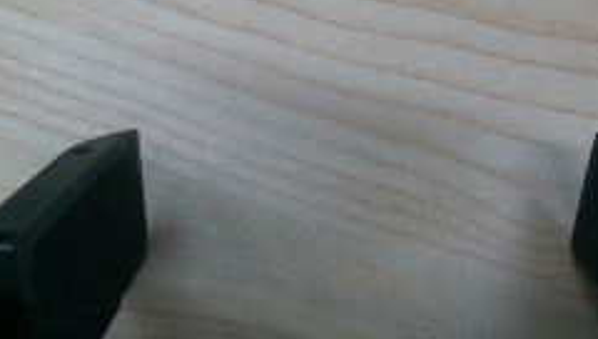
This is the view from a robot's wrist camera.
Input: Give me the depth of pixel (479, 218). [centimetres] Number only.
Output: 10.5
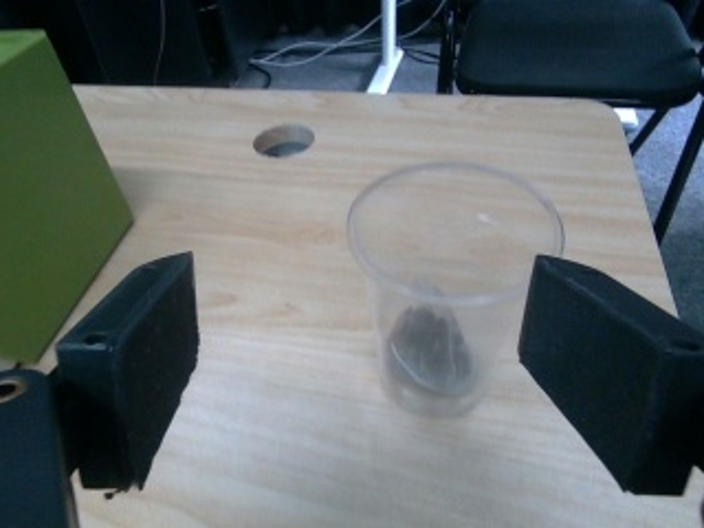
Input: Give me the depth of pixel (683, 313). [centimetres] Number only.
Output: 97.5
